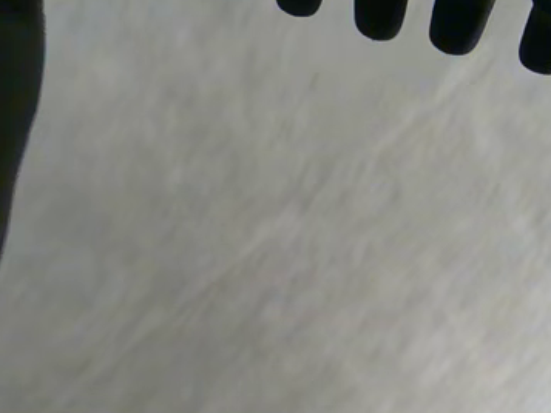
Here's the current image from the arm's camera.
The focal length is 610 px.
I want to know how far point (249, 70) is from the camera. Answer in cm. 74.9
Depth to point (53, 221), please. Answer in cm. 73.9
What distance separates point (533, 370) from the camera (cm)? 128.5
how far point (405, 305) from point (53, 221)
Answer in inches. 23.7
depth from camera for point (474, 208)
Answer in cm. 99.6
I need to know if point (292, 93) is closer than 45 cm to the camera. No
